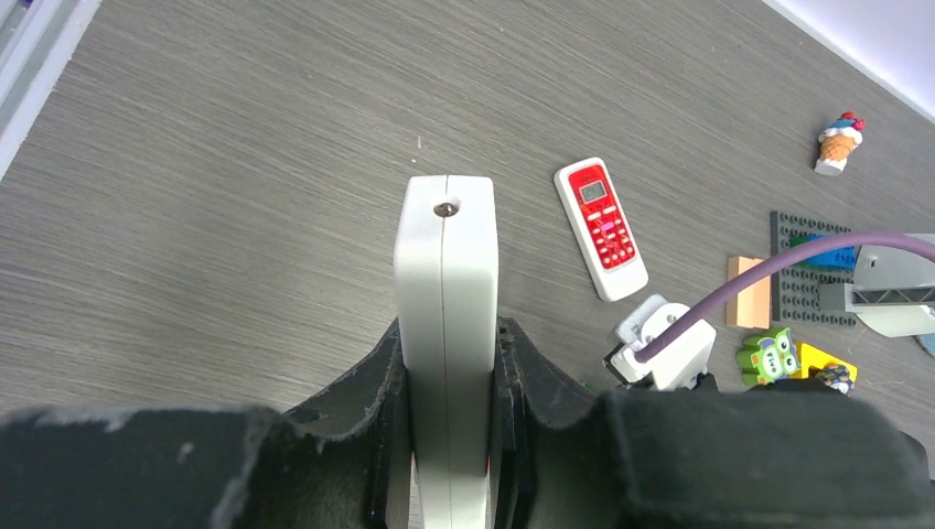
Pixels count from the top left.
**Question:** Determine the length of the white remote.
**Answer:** It's about 133 millimeters long.

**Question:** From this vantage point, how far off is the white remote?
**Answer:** Close to 442 millimeters.

